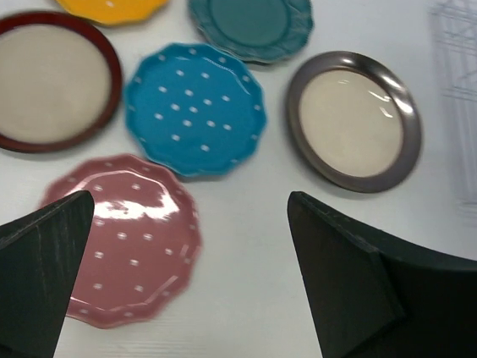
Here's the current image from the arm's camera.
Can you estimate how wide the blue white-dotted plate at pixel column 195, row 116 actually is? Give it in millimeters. 188 millimeters
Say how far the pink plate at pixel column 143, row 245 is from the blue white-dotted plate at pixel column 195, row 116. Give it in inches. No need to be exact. 7 inches
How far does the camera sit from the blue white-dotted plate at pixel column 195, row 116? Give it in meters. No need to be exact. 0.46 meters
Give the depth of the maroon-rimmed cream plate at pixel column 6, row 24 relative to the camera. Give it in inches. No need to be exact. 17 inches
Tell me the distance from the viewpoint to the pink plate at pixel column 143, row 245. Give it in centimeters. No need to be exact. 40 centimeters
